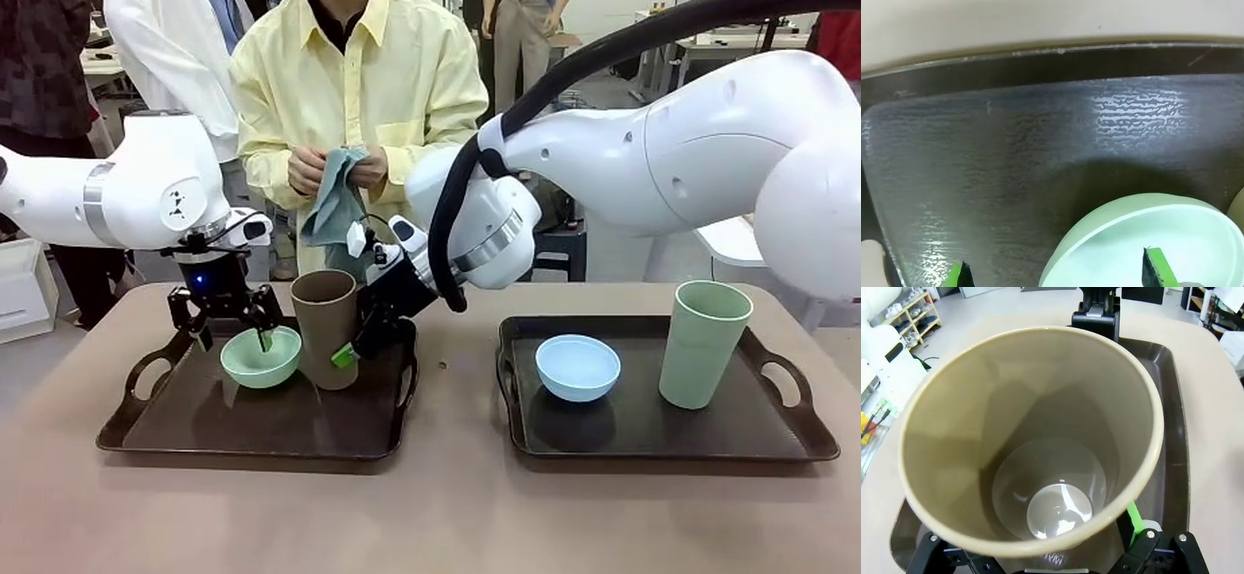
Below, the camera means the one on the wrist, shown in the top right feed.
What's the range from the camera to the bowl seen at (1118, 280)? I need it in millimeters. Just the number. 186
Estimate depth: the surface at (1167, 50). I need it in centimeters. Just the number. 15.6
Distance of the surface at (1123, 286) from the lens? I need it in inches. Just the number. 7.3
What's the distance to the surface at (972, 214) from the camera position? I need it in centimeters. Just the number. 17.0
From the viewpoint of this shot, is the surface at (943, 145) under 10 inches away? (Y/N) Y
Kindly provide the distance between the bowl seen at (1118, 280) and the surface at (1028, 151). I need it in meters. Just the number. 0.101
